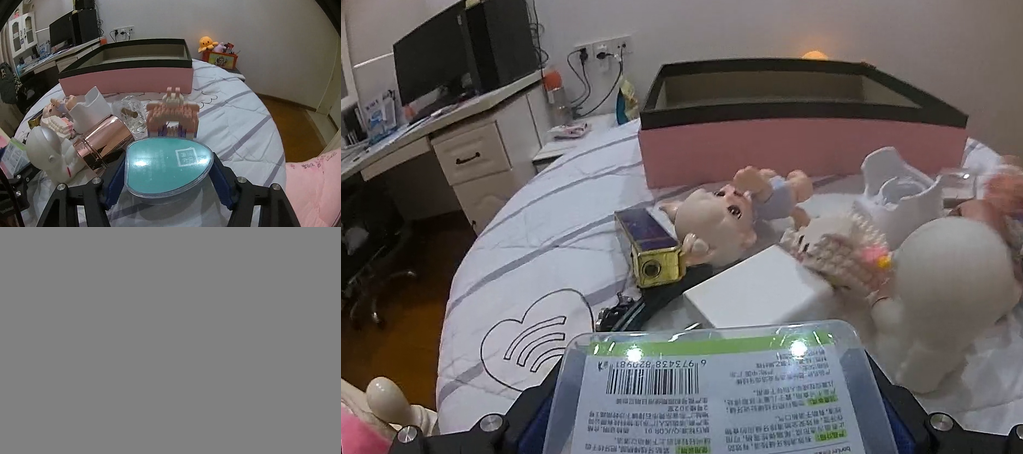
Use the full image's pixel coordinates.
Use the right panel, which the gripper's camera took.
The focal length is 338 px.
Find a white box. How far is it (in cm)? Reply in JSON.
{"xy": [759, 294], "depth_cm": 12.5}
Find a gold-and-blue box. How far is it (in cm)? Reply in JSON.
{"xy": [650, 250], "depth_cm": 13.4}
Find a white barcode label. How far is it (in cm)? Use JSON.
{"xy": [721, 425], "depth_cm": 7.3}
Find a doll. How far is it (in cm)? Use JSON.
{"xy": [727, 217], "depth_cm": 15.2}
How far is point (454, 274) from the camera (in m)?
1.24
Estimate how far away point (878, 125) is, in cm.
21.1
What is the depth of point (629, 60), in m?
1.16
